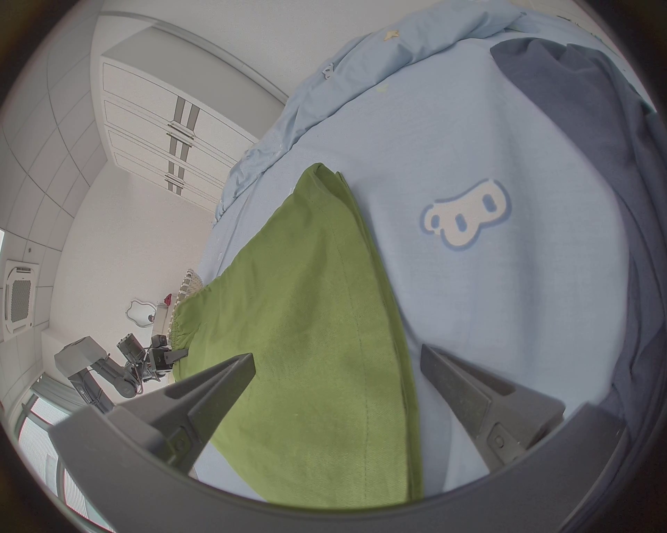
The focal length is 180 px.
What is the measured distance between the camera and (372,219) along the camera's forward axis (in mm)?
133

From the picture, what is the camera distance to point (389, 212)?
124mm

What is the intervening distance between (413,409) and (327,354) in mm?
58

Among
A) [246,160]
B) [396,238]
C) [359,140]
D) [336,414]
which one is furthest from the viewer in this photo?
[246,160]

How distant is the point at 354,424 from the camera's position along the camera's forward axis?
76 millimetres

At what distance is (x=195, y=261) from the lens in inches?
107.33

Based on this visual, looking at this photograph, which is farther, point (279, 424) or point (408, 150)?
point (408, 150)

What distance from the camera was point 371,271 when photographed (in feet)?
0.366

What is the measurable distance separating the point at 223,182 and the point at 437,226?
1.906m

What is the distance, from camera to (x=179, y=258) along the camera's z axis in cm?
254.1

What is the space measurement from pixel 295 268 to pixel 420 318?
10.1cm

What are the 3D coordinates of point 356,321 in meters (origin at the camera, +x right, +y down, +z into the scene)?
(0.014, 0.032, 0.104)

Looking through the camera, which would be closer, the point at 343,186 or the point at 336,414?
the point at 336,414

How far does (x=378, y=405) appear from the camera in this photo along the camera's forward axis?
74 millimetres

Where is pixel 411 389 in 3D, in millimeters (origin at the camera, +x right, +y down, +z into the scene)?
(38, 60, 73)

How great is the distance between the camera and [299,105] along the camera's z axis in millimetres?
356

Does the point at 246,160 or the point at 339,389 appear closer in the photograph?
the point at 339,389

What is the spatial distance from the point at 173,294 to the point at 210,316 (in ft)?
10.914

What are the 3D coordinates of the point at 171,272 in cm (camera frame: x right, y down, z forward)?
(-276.7, 9.3, 246.1)

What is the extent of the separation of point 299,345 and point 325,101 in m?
0.449

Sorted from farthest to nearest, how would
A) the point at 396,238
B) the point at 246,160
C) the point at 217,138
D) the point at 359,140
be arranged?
the point at 217,138, the point at 246,160, the point at 359,140, the point at 396,238

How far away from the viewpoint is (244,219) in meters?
0.439

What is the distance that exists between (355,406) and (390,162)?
0.594 feet
